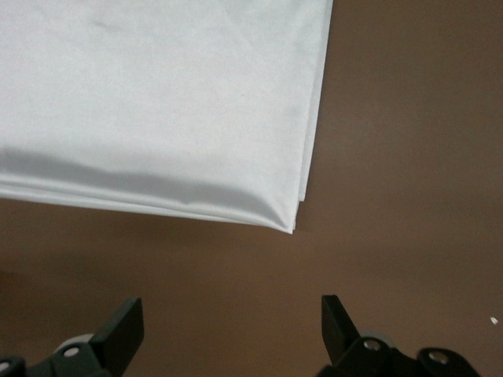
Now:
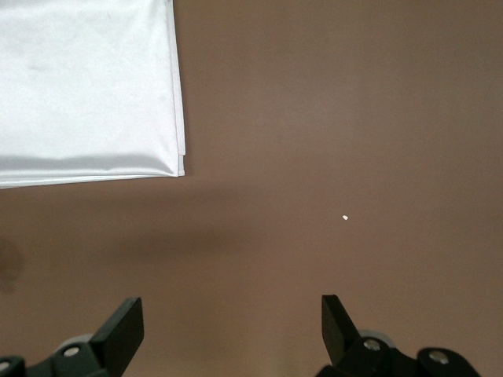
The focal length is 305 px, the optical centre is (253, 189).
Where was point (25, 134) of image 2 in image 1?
[64, 124]
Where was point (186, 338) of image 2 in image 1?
out of view
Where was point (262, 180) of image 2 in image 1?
[399, 253]
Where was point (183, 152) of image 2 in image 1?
[302, 197]
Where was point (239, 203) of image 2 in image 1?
[360, 280]
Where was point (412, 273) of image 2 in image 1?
out of view
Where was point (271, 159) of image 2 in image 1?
[419, 226]
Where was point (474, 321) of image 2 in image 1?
out of view
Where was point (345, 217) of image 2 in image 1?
[494, 321]
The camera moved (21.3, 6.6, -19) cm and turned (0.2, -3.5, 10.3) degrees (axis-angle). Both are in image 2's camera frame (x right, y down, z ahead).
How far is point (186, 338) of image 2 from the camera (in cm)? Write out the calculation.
Same point in image 1: out of view, so can't triangulate
Estimated depth ≈ 61.4 cm
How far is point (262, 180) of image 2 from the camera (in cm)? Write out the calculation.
Same point in image 1: (399, 253)
Lens distortion: small
Without the rotation = (399, 253) rotated by (-0.2, 3.5, -10.3) degrees = (432, 226)
Parallax in x = 432 − 262 = 170 px
Pixels from centre = 432 − 253 = 179 px
Depth = (focal length × move right − pixels from centre × move ahead) ÷ parallax = (305 × 21.3 − 179 × (-19)) ÷ 170 = (6496.5 − (-3401)) ÷ 170 = 9897.5 ÷ 170 = 58.2 cm
